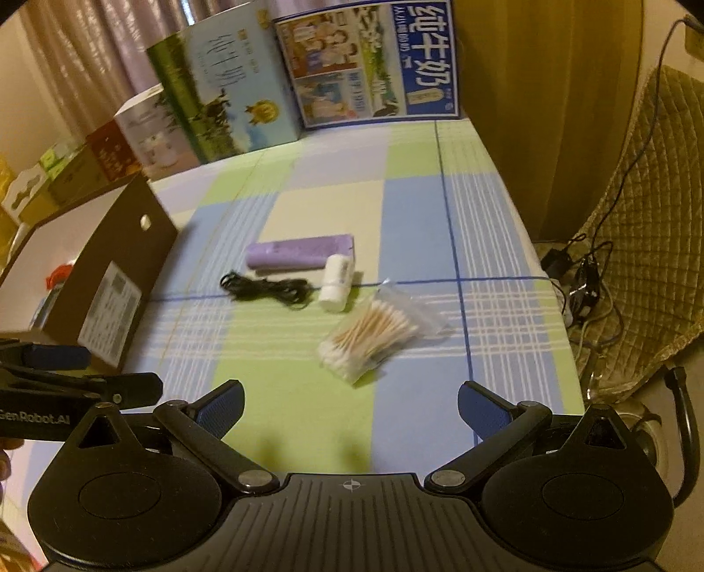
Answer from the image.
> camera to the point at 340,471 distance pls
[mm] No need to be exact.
roughly 213 mm
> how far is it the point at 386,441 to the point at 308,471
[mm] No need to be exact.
roughly 62 mm
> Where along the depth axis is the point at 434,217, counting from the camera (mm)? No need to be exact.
roughly 347 mm
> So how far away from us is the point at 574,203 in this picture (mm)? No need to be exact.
roughly 706 mm
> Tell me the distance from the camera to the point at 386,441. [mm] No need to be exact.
roughly 221 mm
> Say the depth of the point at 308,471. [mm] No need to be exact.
roughly 215 mm
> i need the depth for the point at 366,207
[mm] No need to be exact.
roughly 376 mm
